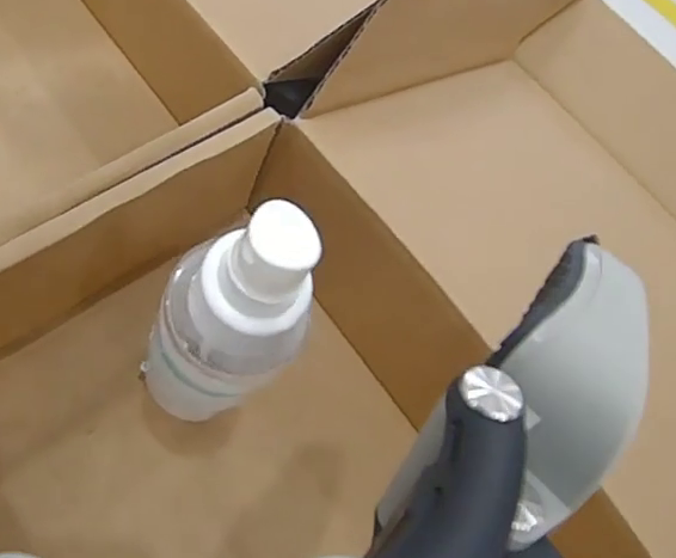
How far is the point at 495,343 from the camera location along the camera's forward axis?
0.681 ft

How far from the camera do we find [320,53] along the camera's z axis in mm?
214

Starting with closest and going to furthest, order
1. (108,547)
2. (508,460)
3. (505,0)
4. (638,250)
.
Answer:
(508,460)
(108,547)
(505,0)
(638,250)

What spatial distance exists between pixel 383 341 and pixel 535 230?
0.268 feet

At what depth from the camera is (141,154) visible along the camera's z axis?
187mm

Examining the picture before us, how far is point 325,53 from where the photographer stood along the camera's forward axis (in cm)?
21.5

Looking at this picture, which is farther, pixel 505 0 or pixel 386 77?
pixel 505 0

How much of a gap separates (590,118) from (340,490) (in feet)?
0.848

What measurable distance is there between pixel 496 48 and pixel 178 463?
0.886 feet

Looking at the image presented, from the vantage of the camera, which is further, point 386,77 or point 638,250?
point 638,250

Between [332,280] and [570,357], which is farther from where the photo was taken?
[332,280]

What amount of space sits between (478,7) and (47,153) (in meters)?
0.209

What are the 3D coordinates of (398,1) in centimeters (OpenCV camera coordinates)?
(2.1, -9.9, 20.6)

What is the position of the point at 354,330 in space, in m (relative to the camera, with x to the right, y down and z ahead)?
(0.004, 0.023, 0.256)

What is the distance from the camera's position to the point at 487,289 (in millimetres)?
220

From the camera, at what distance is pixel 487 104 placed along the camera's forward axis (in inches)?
12.10

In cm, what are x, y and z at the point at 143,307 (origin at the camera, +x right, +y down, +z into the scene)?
(-8.4, 1.4, 23.5)

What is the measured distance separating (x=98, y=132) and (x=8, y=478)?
0.157 meters

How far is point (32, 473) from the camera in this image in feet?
0.657

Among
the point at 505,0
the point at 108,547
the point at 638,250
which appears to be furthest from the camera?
the point at 638,250

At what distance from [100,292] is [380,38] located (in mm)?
151

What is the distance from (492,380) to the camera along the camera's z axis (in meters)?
0.094

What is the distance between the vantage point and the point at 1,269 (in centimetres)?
16.0
